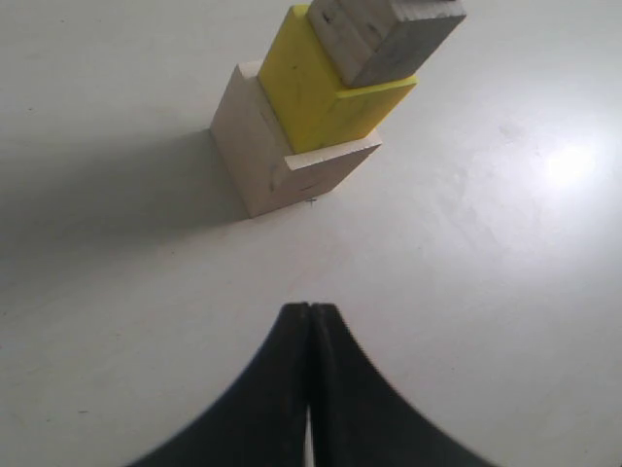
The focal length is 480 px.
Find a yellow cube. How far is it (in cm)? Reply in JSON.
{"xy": [321, 112], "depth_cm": 26.5}
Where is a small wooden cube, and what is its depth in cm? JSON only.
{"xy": [379, 41], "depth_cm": 22.5}
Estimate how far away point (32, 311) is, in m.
0.278
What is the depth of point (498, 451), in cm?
36.9
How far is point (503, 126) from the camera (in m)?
0.523
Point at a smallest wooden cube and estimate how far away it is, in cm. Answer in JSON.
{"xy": [273, 177], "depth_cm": 31.0}
